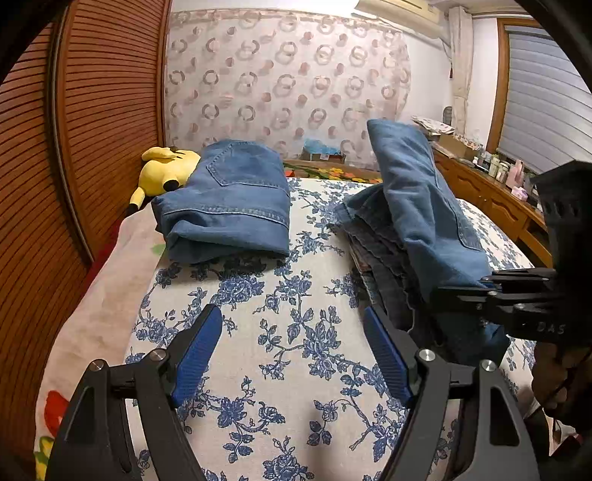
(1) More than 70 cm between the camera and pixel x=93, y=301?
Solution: nope
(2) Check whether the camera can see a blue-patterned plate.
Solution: nope
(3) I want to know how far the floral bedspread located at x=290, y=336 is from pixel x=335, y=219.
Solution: 18.8 cm
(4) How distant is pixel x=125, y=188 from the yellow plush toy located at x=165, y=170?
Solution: 17.1 cm
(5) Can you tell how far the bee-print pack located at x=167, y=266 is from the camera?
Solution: bee-print pack not visible
